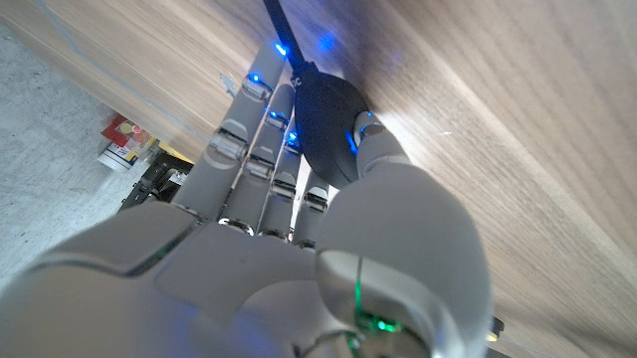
How far is the surface at x=138, y=27 from where the picture was taken, in millimeters?
Answer: 228 mm
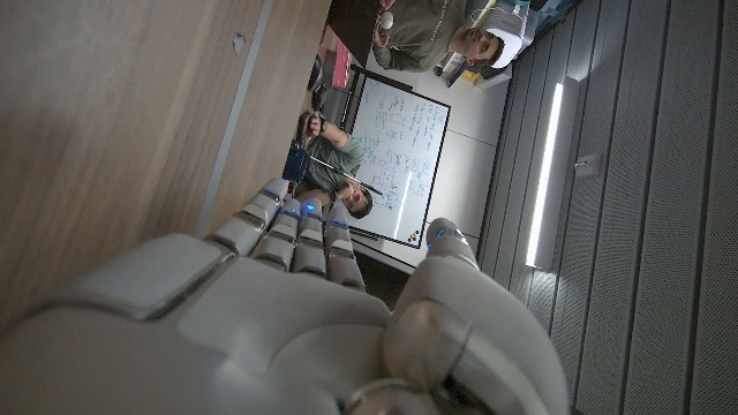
How far is the surface at x=608, y=46 from where the picture was taken, in millimeters?
Answer: 1689 mm
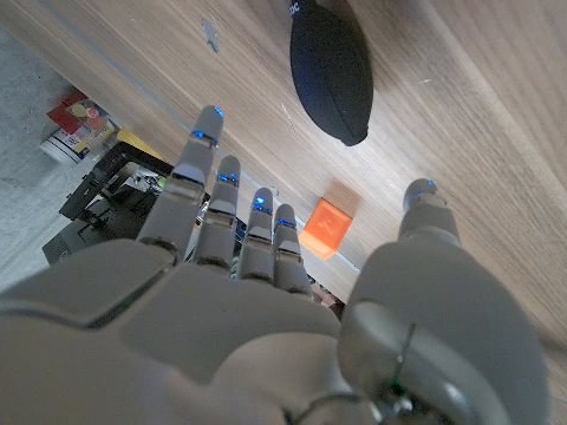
How far is the surface at x=484, y=32 from where the picture was taken, in millimeters?
Answer: 137 mm
